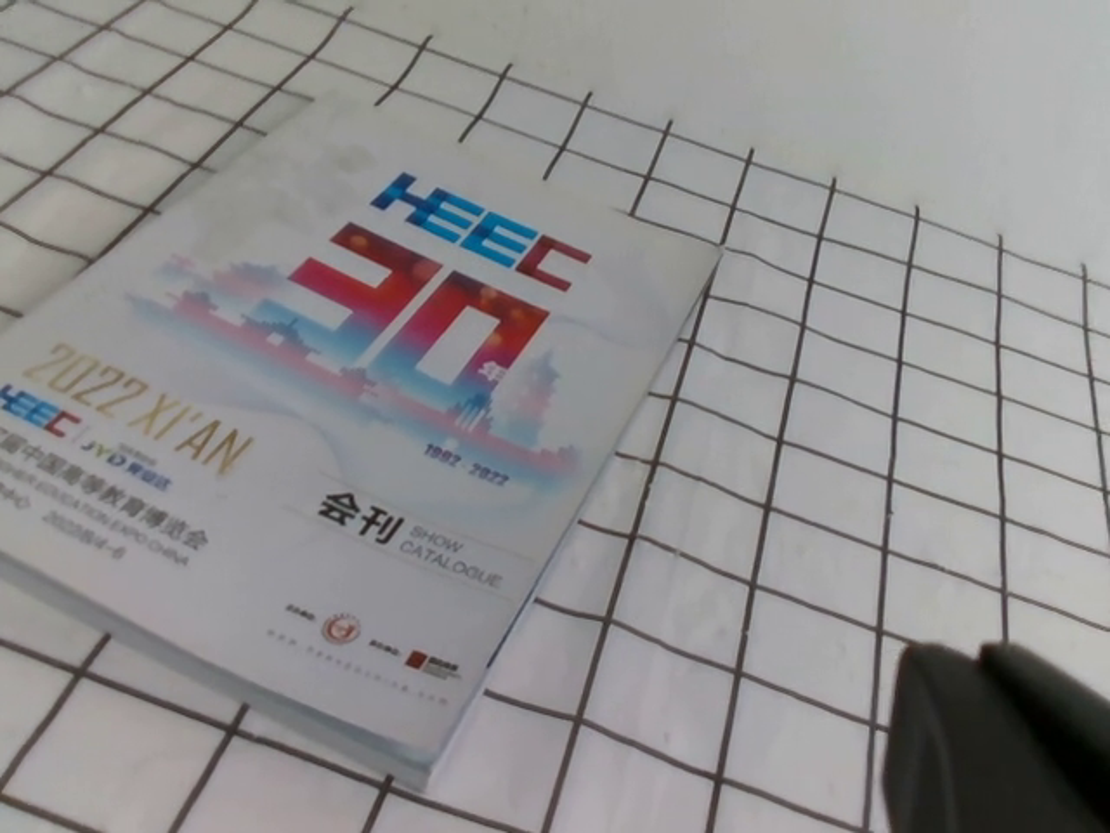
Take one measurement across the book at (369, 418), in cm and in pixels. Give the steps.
True size: about 21.4 cm
Opposite edges: (86, 272), (571, 523)
Size in pixels = sqrt((571 - 86)^2 + (523 - 272)^2) = 546 px
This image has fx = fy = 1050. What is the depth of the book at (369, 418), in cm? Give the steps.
Distance from the camera = focal length * true size / size in pixels = 1050 * 21.4 / 546 = 41.2 cm
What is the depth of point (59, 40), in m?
0.522
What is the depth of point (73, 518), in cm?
33.9
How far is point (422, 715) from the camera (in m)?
0.318
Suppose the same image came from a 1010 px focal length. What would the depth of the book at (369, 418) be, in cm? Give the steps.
Distance from the camera = focal length * true size / size in pixels = 1010 * 21.4 / 546 = 39.6 cm
